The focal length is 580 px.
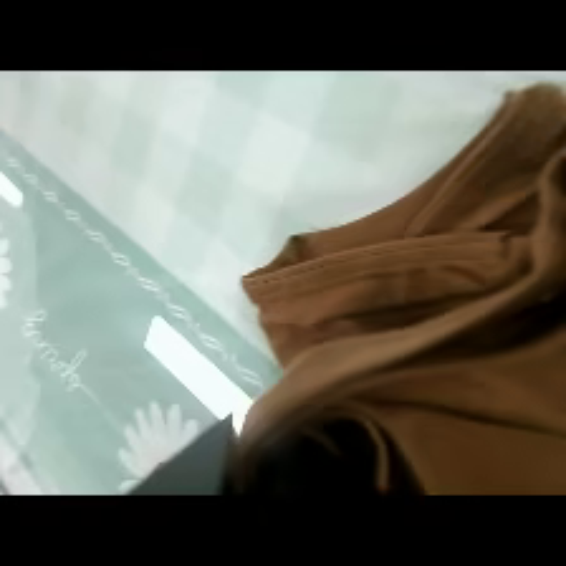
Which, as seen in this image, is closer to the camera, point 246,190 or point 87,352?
point 246,190

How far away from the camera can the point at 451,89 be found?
235mm

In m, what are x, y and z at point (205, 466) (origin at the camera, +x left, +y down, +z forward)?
(0.010, 0.039, 0.147)

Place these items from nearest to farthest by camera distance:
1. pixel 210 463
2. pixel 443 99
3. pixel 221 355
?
pixel 210 463 → pixel 443 99 → pixel 221 355

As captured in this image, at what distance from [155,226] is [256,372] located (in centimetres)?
12.2

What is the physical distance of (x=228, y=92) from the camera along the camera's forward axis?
1.050ft

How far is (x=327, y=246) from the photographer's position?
28.1 centimetres

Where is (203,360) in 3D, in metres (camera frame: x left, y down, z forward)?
(0.026, 0.028, 0.355)

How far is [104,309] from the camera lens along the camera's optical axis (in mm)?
424

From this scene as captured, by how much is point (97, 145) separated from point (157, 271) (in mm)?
109

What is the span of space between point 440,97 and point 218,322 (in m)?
0.169

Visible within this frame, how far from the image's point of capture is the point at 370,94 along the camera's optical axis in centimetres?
26.0

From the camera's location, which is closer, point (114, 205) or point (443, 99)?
point (443, 99)

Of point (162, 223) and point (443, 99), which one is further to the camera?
point (162, 223)

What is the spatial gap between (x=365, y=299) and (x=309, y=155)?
0.078m

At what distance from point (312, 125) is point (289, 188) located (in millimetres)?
33

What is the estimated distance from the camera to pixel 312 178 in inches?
11.25

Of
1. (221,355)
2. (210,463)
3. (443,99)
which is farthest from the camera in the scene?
(221,355)

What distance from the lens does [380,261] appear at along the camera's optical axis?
0.257m

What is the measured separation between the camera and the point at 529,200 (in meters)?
0.225

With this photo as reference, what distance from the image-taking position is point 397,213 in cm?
25.4

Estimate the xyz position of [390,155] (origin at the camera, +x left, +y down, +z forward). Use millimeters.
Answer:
(-64, -70, 255)

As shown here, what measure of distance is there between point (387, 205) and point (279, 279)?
6.7 centimetres
